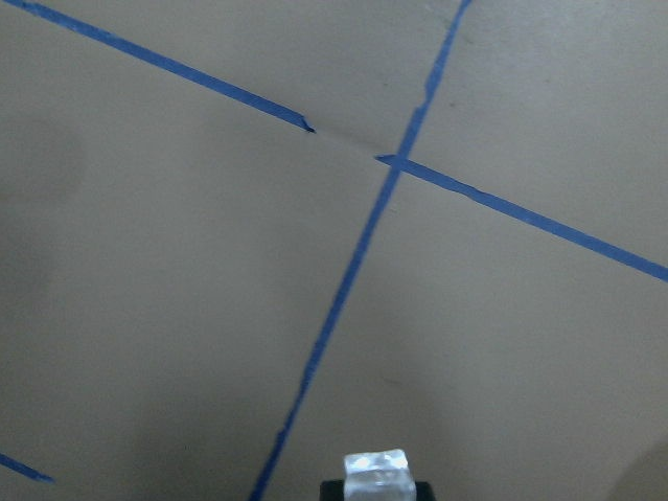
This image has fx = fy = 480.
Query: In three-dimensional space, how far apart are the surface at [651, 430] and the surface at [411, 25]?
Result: 14.6 inches
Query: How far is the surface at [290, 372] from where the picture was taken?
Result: 16.0 inches
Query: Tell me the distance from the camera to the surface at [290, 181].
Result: 15.3 inches
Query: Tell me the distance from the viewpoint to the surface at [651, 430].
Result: 15.1 inches
